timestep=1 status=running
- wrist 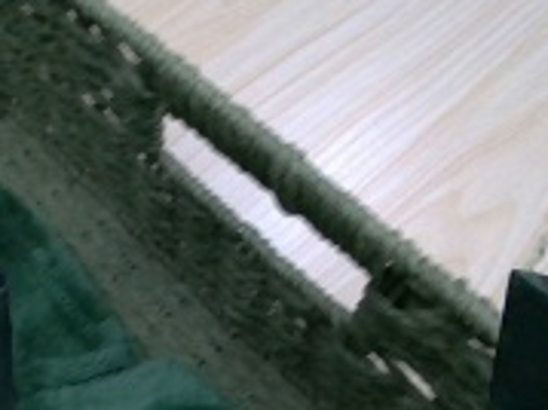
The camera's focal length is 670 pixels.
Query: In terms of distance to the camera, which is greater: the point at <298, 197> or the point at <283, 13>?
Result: The point at <283, 13>.
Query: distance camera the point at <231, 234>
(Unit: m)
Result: 0.217 metres.
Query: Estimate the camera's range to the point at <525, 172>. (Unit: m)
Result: 0.328 metres.
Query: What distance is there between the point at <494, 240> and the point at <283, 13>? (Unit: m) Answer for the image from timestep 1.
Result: 0.166 metres.
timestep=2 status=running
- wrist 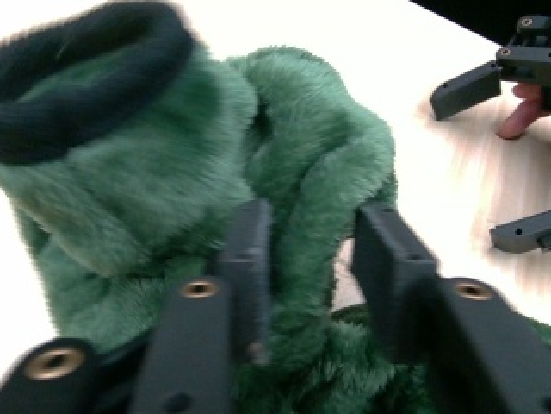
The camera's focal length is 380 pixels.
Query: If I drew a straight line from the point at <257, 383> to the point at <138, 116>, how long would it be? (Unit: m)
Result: 0.074 metres.
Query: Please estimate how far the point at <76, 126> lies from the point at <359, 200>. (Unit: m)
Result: 0.067 metres.
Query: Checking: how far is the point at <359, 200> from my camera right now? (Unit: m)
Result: 0.092 metres.
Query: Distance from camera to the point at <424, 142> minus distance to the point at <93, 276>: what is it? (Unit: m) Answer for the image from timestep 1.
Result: 0.064 metres.
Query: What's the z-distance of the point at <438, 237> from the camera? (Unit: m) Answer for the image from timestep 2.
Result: 0.192 metres.
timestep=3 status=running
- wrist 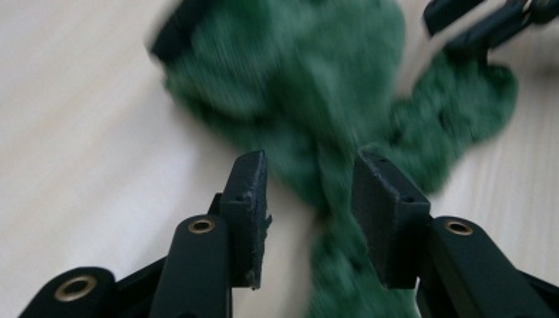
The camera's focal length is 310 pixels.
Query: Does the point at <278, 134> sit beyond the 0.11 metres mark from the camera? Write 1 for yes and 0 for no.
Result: 1
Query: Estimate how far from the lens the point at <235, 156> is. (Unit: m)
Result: 0.188 metres.
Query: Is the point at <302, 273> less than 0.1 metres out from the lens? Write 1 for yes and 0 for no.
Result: 0
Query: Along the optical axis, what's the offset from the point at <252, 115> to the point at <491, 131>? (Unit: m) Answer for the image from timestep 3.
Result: 0.049 metres.
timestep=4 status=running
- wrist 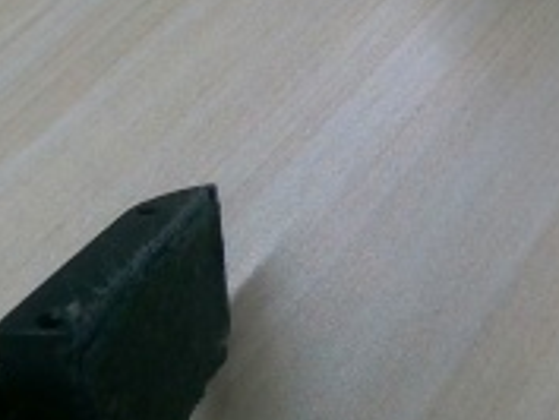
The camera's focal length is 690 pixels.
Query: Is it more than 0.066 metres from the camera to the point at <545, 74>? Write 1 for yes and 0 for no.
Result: 1
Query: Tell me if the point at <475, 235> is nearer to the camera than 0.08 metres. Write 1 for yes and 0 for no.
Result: 0
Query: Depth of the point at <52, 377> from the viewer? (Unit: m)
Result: 0.064 metres.
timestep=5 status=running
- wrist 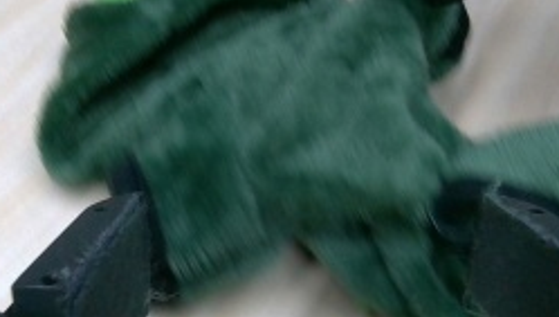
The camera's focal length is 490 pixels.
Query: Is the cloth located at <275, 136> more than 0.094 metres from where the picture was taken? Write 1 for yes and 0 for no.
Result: 1
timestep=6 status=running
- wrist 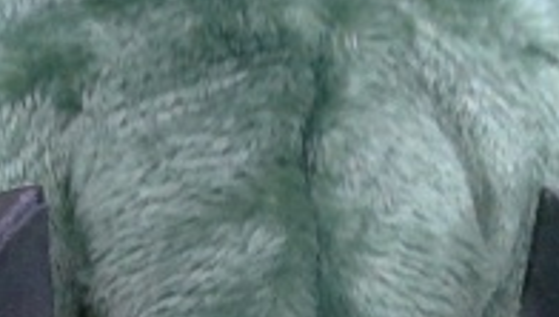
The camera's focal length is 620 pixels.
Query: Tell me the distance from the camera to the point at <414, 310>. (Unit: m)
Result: 0.089 metres.
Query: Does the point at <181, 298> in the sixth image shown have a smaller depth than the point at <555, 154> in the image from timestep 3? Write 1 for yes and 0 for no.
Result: 1
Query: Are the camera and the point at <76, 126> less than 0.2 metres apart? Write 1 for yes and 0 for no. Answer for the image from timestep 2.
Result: 1
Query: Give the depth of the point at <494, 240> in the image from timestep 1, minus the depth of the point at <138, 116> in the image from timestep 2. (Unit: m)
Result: 0.216 metres.
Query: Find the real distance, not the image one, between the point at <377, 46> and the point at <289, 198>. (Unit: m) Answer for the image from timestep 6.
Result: 0.029 metres.
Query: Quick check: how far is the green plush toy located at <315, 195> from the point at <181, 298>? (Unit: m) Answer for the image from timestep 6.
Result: 0.032 metres.
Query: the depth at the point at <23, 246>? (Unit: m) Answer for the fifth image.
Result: 0.178 metres.
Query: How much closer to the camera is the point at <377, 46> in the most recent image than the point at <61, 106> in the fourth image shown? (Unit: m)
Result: 0.029 metres.
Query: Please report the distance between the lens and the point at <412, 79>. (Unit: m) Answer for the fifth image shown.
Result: 0.171 metres.
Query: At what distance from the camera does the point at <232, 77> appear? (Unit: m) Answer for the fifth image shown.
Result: 0.183 metres.
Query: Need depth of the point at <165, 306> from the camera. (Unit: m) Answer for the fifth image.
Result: 0.166 metres.
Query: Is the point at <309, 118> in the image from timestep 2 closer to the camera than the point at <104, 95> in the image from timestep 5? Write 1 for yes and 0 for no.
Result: 1
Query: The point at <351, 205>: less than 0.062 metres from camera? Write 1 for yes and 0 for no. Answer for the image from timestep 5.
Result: 0
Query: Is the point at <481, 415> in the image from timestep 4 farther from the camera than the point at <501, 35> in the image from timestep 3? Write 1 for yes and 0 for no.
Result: 0
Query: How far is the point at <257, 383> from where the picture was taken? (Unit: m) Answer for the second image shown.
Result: 0.098 metres.
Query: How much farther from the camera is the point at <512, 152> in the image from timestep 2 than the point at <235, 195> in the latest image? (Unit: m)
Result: 0.137 metres.
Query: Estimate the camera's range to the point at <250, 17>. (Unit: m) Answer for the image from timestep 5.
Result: 0.218 metres.
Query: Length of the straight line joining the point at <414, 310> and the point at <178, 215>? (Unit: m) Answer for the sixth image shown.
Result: 0.039 metres.
